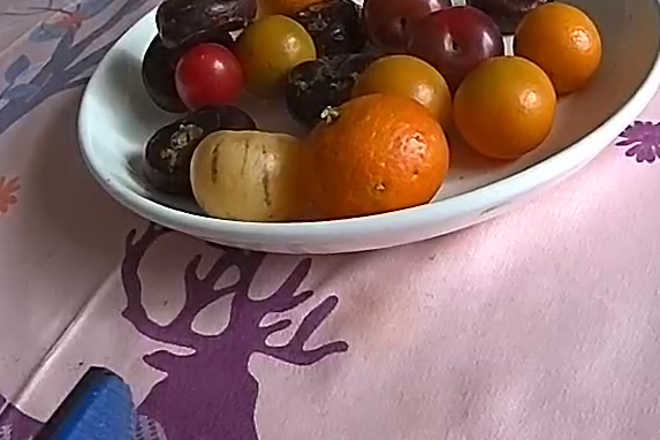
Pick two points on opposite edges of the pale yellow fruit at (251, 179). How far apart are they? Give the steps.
True size ~ 2.8 cm
Opposite edges: (251, 131), (251, 221)
Size in the image = 221 - 131 = 90 px
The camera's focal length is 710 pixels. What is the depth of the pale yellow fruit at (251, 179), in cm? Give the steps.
Depth = focal length * true size / size in the image = 710 * 2.8 / 90 = 22.1 cm
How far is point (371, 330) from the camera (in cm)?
21.7
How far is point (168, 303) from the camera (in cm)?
23.8
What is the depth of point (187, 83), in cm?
27.8
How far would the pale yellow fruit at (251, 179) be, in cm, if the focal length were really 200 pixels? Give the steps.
Depth = focal length * true size / size in the image = 200 * 2.8 / 90 = 6.2 cm
